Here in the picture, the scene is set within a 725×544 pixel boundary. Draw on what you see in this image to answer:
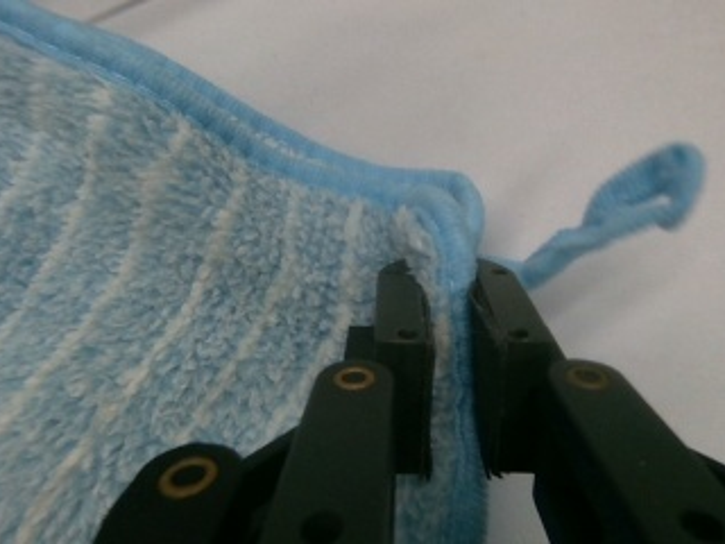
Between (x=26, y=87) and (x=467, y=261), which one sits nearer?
(x=467, y=261)

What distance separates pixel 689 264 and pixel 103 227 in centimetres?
14.4

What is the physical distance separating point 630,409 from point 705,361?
7.0 cm

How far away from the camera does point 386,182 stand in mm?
118

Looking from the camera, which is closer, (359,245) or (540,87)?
(359,245)

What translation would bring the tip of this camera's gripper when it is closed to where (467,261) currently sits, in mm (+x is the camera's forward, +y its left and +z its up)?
(-13, -5, 10)

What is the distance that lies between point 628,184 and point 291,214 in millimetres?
76

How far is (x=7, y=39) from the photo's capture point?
14.7 centimetres

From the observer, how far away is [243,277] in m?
0.109

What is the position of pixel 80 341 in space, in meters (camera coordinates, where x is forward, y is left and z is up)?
(0.106, 0.059, -0.014)

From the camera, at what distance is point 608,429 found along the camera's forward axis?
2.20 inches

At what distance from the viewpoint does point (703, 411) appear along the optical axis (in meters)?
0.107

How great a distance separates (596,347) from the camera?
114mm

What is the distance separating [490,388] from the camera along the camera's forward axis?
76mm

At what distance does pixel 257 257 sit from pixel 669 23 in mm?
144

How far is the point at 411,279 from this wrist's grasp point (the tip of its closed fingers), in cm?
1.6

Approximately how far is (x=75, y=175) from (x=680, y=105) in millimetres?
165

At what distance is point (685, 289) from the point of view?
117 mm

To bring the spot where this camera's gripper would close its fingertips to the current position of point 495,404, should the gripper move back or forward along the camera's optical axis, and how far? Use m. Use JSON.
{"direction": "back", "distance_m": 0.039}

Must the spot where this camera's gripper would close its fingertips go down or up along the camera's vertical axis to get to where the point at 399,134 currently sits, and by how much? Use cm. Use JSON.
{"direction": "up", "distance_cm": 4.6}

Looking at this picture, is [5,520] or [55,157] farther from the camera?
[55,157]

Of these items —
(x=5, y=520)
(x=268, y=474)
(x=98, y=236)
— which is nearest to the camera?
(x=268, y=474)

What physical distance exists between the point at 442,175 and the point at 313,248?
0.144 ft

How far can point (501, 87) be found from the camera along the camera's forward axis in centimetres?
14.2

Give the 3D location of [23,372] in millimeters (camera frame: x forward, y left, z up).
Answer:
(104, 69, -21)

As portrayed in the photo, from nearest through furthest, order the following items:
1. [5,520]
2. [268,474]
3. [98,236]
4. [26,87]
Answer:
[268,474]
[5,520]
[98,236]
[26,87]

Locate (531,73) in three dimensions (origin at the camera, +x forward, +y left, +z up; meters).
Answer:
(0.143, -0.050, 0.059)
